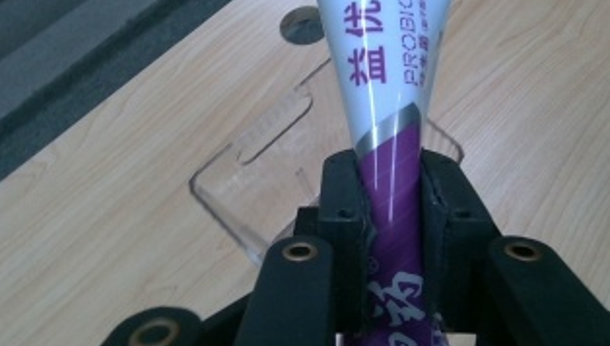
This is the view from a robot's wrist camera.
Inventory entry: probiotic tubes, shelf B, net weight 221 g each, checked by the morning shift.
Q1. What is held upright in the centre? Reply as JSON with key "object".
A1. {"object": "white and purple tube"}

Q2. Does the gap between the lens and pixel (603, 88) exceed 8.1 inches? Reply YES or NO.
A2. YES

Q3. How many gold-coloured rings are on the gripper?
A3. Three

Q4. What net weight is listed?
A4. The listed net weight is 221 g each.

Q5. In this picture, how far from the camera is the soft toothpaste tube near (385, 74) in inches? Number only.
A5. 3.4

Q6. Camera distance of pixel (218, 76) in inches? Number only.
A6. 15.3

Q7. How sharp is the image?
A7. Slightly soft and grainy

Q8. Please determine how far apart the soft toothpaste tube near (385, 74) and pixel (90, 20) are. [inches] Number only.
A8. 60.1

